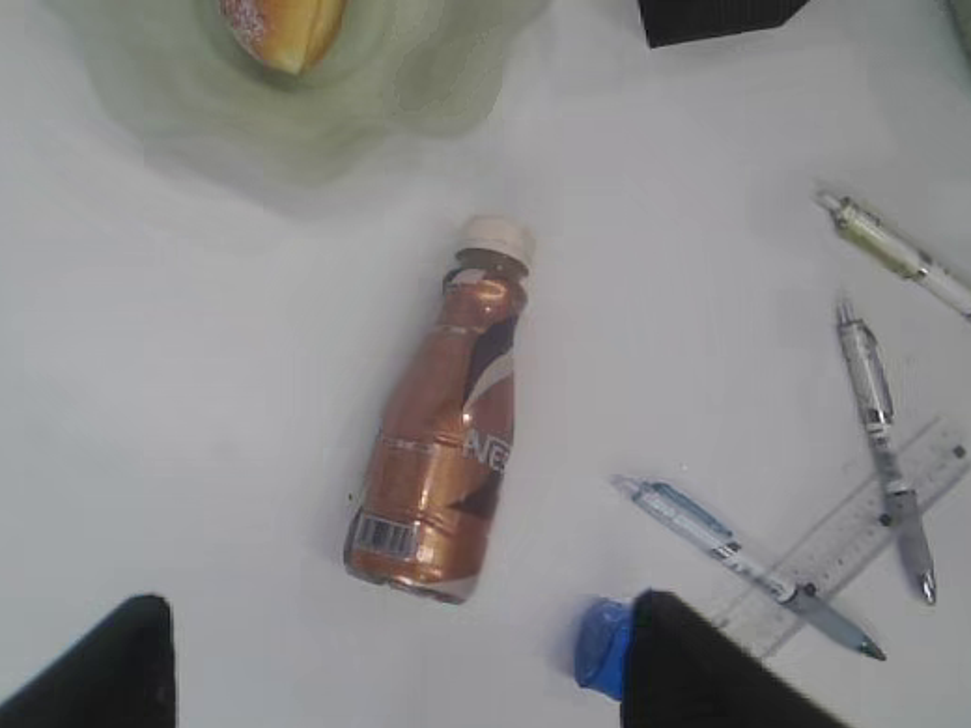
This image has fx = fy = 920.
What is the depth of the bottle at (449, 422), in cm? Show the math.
Actual size ≈ 15.9 cm
Endpoints: (404, 588), (506, 221)
Apparent size = √((506 − 404)² + (588 − 221)²) = 381 px
Distance from the camera = focal length × actual size / apparent size = 920 × 15.9 / 381 = 38.4 cm
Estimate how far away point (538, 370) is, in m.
0.427
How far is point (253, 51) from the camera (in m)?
0.392
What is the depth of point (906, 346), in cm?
44.6
